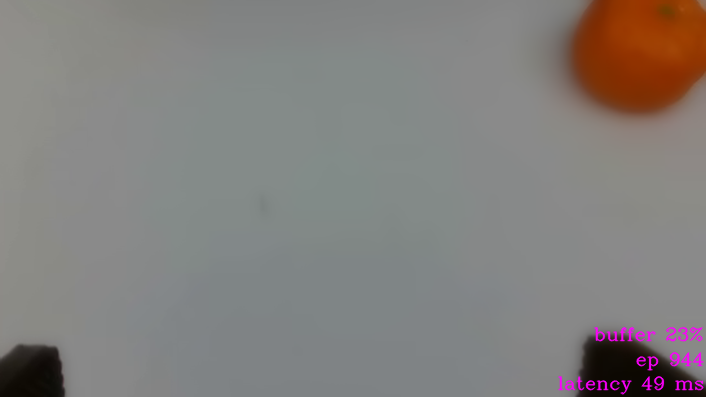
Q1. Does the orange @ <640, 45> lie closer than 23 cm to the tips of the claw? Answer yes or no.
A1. No

